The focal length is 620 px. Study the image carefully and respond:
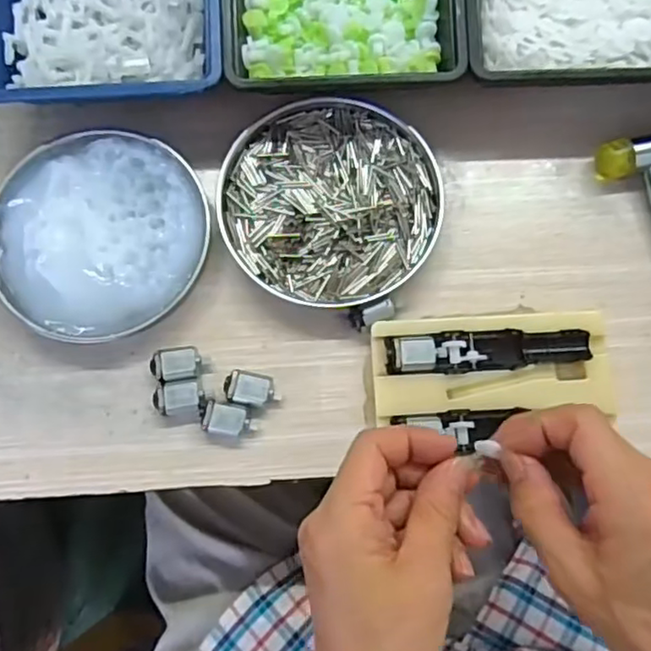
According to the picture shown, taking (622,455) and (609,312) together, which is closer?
(622,455)

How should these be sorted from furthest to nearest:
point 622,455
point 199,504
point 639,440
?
1. point 199,504
2. point 639,440
3. point 622,455

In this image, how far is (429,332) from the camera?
1.197ft

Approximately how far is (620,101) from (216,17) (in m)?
0.29

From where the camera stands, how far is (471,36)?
361mm

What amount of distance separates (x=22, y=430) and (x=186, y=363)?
10.4cm

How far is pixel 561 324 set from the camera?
1.206 ft

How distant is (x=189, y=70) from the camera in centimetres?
39.3

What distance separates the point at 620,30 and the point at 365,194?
0.608 feet

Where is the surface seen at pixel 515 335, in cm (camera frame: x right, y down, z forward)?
(11.2, 0.5, 36.5)

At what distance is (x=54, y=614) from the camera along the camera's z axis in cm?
91.2

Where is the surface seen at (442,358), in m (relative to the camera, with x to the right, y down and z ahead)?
(0.068, 0.019, 0.363)

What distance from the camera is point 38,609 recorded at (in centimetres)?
85.0

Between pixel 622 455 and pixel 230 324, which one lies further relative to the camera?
pixel 230 324

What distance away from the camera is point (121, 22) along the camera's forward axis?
401mm

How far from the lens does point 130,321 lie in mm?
383

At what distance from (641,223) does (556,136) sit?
4.53 inches

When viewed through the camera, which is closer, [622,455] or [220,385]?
[622,455]

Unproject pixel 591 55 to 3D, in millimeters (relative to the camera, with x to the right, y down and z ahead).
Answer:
(163, -166, 369)

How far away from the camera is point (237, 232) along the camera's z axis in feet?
1.26

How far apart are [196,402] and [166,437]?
2.6 centimetres

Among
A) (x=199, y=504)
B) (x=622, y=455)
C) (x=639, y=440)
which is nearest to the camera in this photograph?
(x=622, y=455)

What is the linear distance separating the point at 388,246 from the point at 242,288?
0.10 metres
